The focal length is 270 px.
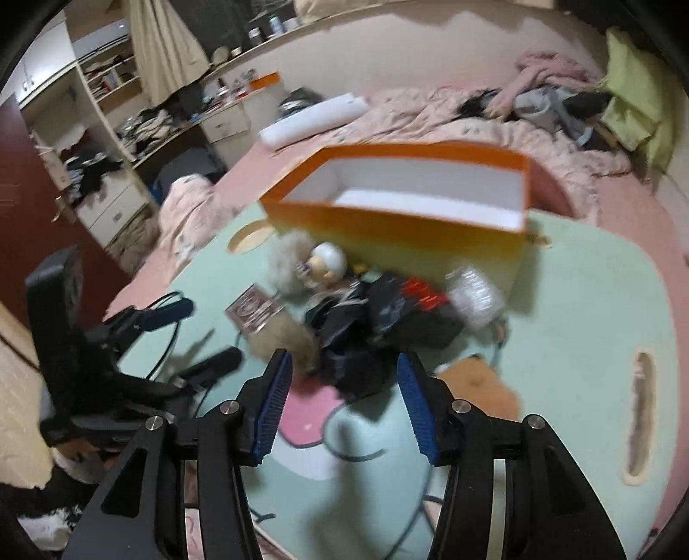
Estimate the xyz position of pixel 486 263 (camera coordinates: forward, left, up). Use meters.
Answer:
(0.155, -0.094, 0.017)

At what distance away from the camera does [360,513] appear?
4.18 inches

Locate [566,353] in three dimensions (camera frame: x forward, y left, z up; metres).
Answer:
(0.125, -0.148, -0.042)

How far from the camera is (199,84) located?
51.65 inches

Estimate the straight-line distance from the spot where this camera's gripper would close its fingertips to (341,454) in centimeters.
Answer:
6.0

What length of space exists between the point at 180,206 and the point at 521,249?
0.562 m

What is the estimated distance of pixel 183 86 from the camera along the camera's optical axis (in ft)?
4.017

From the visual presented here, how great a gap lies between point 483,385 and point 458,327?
0.050 metres

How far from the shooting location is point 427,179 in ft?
0.823

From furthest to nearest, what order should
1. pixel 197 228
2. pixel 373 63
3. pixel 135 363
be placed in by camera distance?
pixel 373 63 > pixel 197 228 > pixel 135 363

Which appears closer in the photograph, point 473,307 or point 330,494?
point 330,494

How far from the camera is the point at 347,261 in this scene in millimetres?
235

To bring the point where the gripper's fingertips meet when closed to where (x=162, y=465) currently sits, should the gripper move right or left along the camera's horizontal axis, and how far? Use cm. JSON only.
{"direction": "left", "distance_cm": 4.9}

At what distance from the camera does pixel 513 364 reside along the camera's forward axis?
0.449 feet

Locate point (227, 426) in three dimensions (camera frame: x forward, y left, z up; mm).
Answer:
(65, 34, -40)

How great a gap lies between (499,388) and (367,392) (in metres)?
0.072

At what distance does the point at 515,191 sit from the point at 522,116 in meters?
0.708

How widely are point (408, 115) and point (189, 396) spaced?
38.85 inches

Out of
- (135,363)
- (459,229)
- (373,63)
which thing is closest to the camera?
(459,229)

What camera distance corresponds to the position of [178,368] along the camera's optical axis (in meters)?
0.216

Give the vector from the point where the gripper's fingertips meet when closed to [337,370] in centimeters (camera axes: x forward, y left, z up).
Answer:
(-0.1, 0.3, -0.4)

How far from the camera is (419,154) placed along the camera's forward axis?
23.2 cm

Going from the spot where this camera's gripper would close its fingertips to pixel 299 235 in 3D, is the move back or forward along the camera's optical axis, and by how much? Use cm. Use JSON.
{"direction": "forward", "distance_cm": 10.1}

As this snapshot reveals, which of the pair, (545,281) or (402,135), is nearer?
(545,281)

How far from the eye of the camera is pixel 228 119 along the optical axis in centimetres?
113.6

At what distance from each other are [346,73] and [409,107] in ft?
1.876

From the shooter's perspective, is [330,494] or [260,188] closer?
[330,494]
